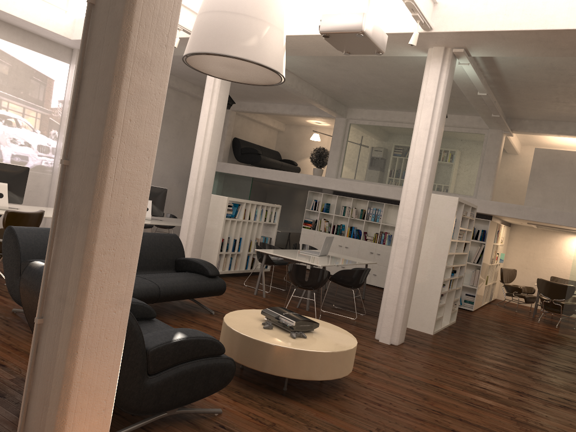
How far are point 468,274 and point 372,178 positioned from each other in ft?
13.4

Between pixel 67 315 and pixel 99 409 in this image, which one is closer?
pixel 67 315

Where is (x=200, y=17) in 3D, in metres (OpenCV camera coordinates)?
(-1.10, -2.49, 6.25)

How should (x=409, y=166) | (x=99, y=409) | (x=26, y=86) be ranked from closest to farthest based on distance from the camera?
(x=99, y=409) < (x=409, y=166) < (x=26, y=86)

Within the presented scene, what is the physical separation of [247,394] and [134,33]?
12.4 feet

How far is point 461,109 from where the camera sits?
13.6 meters

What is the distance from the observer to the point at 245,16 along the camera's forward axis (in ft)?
19.8

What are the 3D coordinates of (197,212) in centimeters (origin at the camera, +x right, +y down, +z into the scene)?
(-194, -8, 1072)

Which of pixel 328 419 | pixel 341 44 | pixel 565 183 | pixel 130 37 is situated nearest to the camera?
pixel 130 37

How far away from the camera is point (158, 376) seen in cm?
398

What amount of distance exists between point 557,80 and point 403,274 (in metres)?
5.18

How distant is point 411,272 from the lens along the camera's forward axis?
831cm

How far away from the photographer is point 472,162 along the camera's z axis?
14.2 metres

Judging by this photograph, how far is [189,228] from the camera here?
1075cm

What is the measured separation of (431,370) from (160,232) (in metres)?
11.8

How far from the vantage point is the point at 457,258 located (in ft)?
37.5

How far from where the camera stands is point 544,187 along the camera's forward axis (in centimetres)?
1354

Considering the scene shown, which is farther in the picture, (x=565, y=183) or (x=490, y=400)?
(x=565, y=183)

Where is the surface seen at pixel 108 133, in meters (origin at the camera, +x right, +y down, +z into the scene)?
(-1.01, -0.47, 2.80)

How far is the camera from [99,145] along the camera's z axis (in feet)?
9.20

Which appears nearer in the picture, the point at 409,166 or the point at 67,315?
the point at 67,315

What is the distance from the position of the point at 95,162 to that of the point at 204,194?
802 cm

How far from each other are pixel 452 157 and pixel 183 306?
9.45 m
